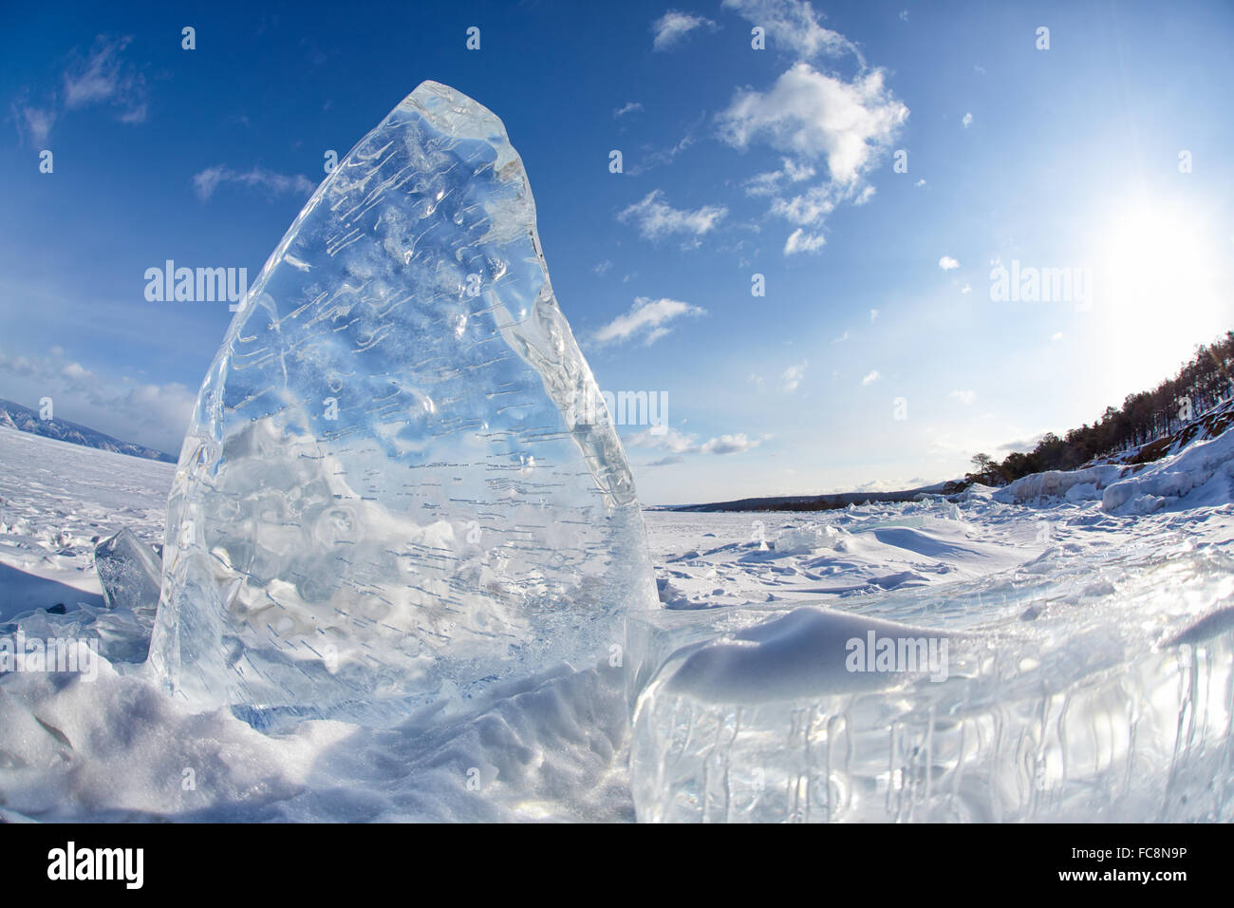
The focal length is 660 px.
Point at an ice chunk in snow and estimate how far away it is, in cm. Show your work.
Location: (398, 452)
Edges: (348, 714), (467, 97)
Apparent size = √((467 − 348)² + (714 − 97)²) = 628 px
True size ≈ 80.0 cm
Distance = focal length × true size ÷ apparent size = 660 × 80.0 ÷ 628 = 84.1 cm
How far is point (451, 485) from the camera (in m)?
0.838
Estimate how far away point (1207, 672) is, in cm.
57.2
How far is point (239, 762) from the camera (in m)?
0.566
